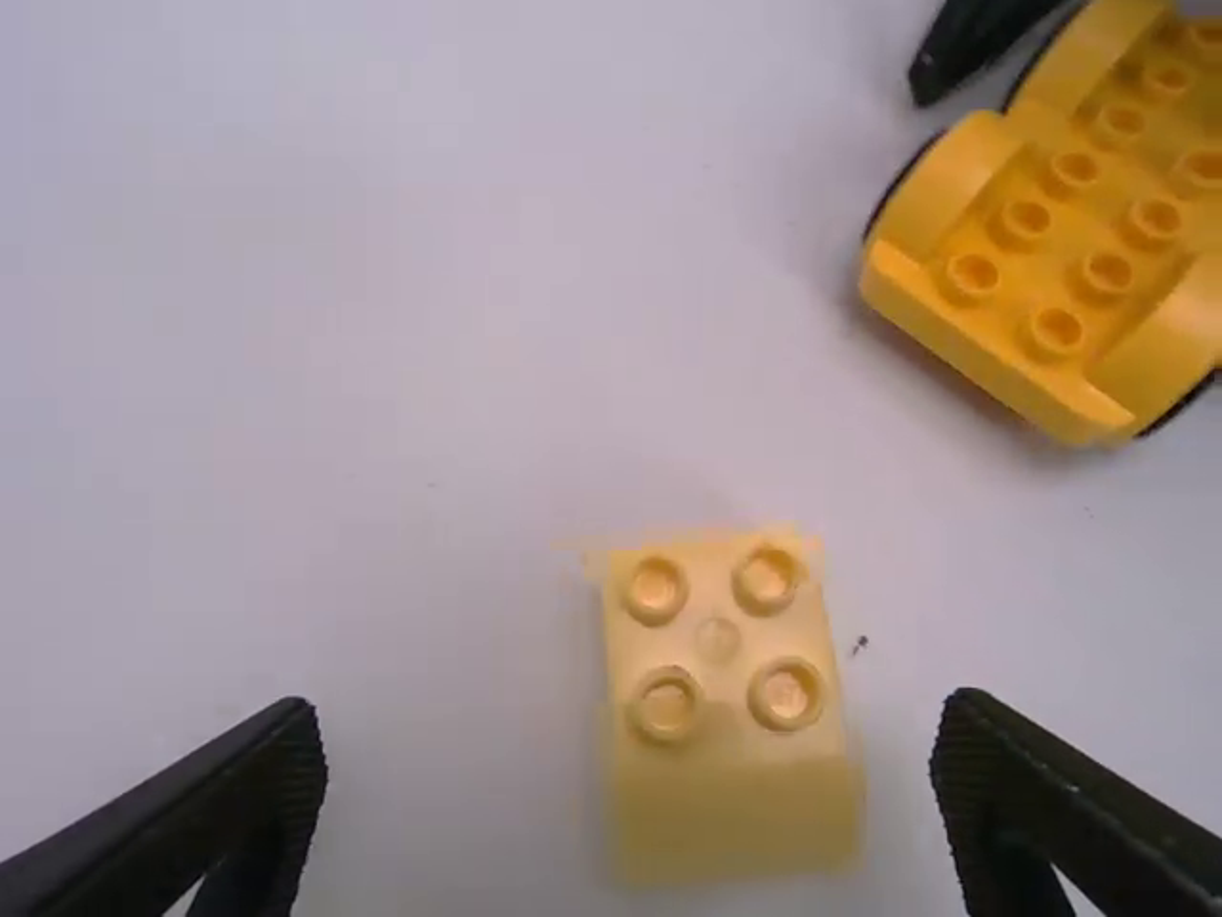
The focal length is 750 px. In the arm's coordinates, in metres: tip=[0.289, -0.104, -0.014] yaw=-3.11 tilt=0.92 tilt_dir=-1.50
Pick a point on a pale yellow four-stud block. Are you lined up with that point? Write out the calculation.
Pale yellow four-stud block: at (718, 688)
Going straight down, the gripper lands at: (633, 742)
Offset right in the picture ≈ 0.011 m
Offset up in the picture ≈ 0.007 m
Picture right, in the arm's axes = (cos(yaw), sin(yaw)) = (cos(-3.11), sin(-3.11)) = (-1.000, -0.032)
Picture up, in the arm's axes = (-sin(yaw), cos(yaw)) = (0.032, -1.000)
Move = offset right × picture right + offset up × picture up = 0.011 × (-1.000, -0.032) + 0.007 × (0.032, -1.000) = (-0.011, -0.007) m
New position = tip + move = (0.289, -0.104) + (-0.011, -0.007) = (0.278, -0.111) m
Length of the move = √((-0.011)² + (-0.007)²) = 0.013 m
Lined up (within 0.02 m)? 0.013 < 0.02, so yes
